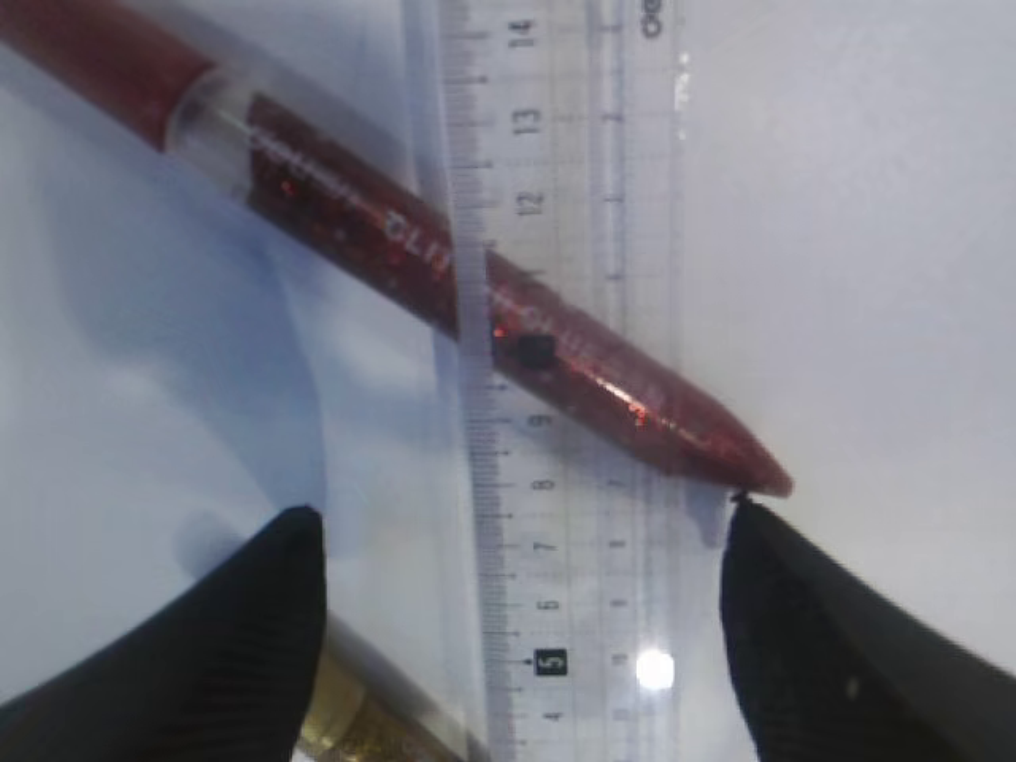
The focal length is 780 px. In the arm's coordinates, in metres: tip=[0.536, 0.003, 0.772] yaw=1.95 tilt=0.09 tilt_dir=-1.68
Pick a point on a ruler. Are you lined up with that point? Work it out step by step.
Ruler: at (562, 96)
Where the gripper would land: (524, 551)
Offset right in the image ≈ 0.003 m
Offset up in the image ≈ 0.068 m
Image right, in the arm's axes = (cos(yaw), sin(yaw)) = (cos(1.95), sin(1.95)) = (-0.370, 0.929)
Image up, in the arm's axes = (-sin(yaw), cos(yaw)) = (-0.929, -0.370)
Move = offset right * image right + offset up * image up = 0.003 * (-0.370, 0.929) + 0.068 * (-0.929, -0.370) = (-0.064, -0.022) m
New position = tip + move = (0.536, 0.003) + (-0.064, -0.022) = (0.472, -0.019) m
Length of the move = sqrt((-0.064)^2 + (-0.022)^2) = 0.068 m
Lined up (within 0.02 m)? 0.068 >= 0.02, so no
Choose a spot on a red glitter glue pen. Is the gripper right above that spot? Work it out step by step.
Red glitter glue pen: at (150, 80)
Where the gripper would land: (524, 551)
Offset right in the image ≈ -0.045 m
Offset up in the image ≈ 0.068 m
Image right, in the arm's axes = (cos(yaw), sin(yaw)) = (cos(1.95), sin(1.95)) = (-0.370, 0.929)
Image up, in the arm's axes = (-sin(yaw), cos(yaw)) = (-0.929, -0.370)
Move = offset right * image right + offset up * image up = -0.045 * (-0.370, 0.929) + 0.068 * (-0.929, -0.370) = (-0.047, -0.067) m
New position = tip + move = (0.536, 0.003) + (-0.047, -0.067) = (0.489, -0.064) m
Length of the move = sqrt((-0.047)^2 + (-0.067)^2) = 0.082 m
Lined up (within 0.02 m)? 0.082 >= 0.02, so no
